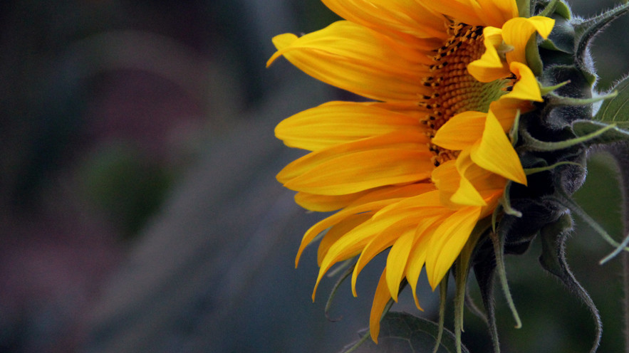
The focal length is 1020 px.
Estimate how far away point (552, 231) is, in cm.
37.0
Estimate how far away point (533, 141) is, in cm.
35.6
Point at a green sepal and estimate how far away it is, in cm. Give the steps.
Pixel: (564, 272)
Edges: (548, 225), (597, 348)
Apparent size = √((597 − 548)² + (348 − 225)²) = 132 px
Physical size ≈ 4.8 cm
Depth = focal length × physical size / apparent size = 1020 × 4.8 / 132 = 37.1 cm
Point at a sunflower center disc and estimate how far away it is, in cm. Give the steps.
Pixel: (456, 84)
Edges: (436, 164), (470, 24)
Apparent size = √((470 − 436)² + (164 − 24)²) = 144 px
Physical size ≈ 6.1 cm
Depth = focal length × physical size / apparent size = 1020 × 6.1 / 144 = 43.2 cm
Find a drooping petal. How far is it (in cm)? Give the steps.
Pixel: (355, 60)
Edges: (273, 40), (420, 77)
Apparent size = √((420 − 273)² + (77 − 40)²) = 152 px
Physical size ≈ 6.4 cm
Depth = focal length × physical size / apparent size = 1020 × 6.4 / 152 = 42.9 cm
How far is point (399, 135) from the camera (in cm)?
42.8
